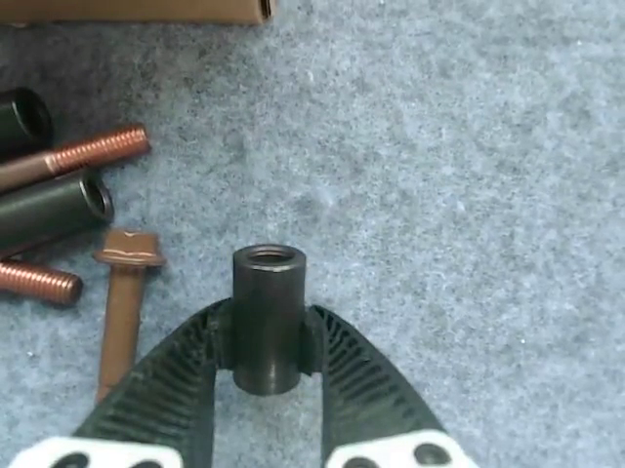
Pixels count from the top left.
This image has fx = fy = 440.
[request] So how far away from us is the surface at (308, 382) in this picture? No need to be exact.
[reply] around 14 cm
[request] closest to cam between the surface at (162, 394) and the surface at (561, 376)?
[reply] the surface at (162, 394)
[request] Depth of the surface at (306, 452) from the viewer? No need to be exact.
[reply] around 14 cm
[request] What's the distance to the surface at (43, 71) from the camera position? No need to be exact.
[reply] around 15 cm
